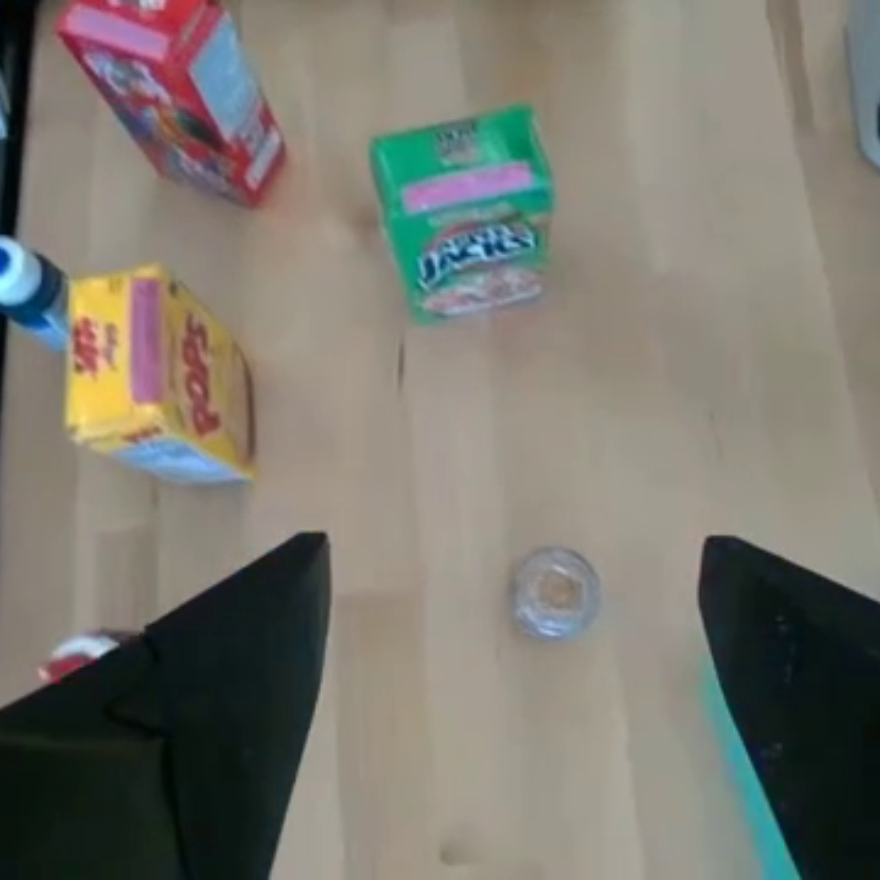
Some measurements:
Operator: If the gripper had to move its fingertip point to the blue-capped bottle, what x, y, z displacement in meters along the camera axes (x right, y down, z forward) would that be?
Robot: -0.212, -0.092, 0.260
